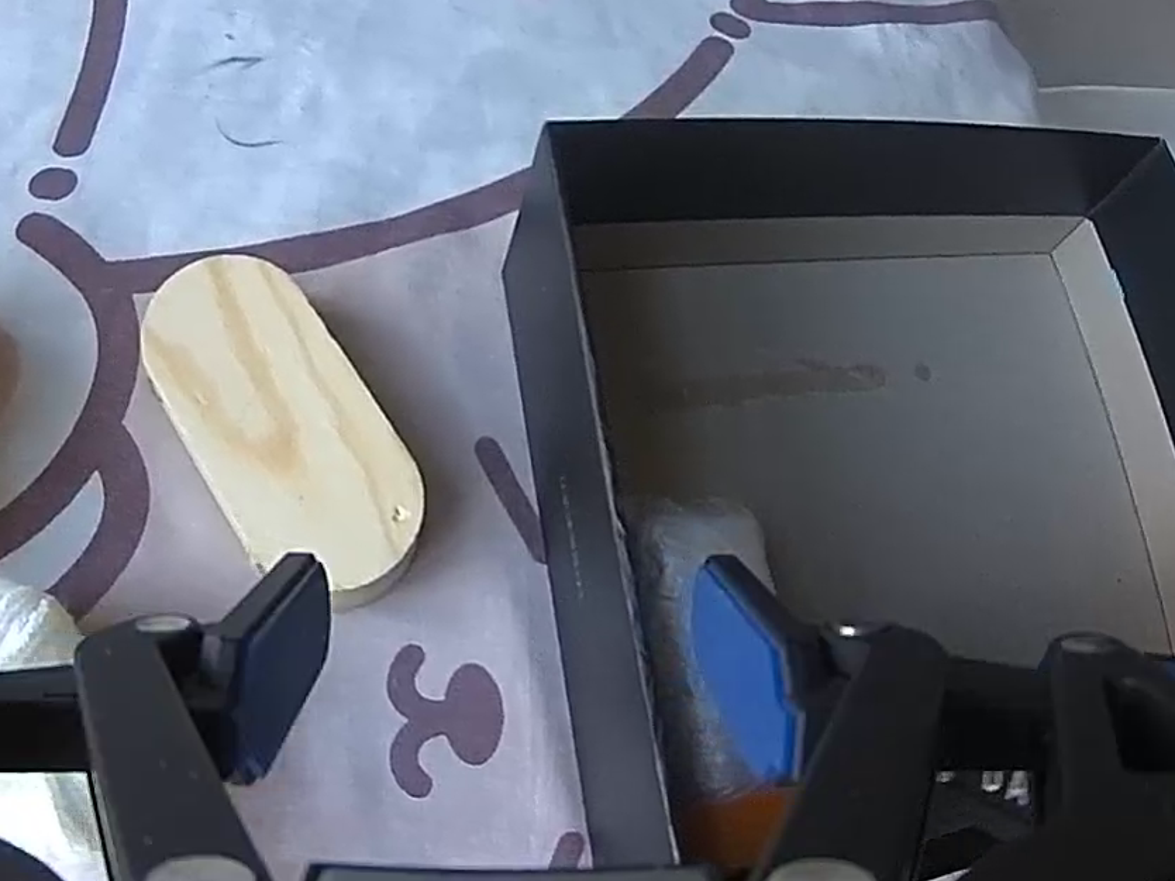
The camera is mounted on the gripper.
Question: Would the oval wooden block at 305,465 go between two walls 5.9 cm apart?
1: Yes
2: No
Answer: 1

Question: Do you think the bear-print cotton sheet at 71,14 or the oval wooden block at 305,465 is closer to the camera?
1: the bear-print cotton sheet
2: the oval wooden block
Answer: 2

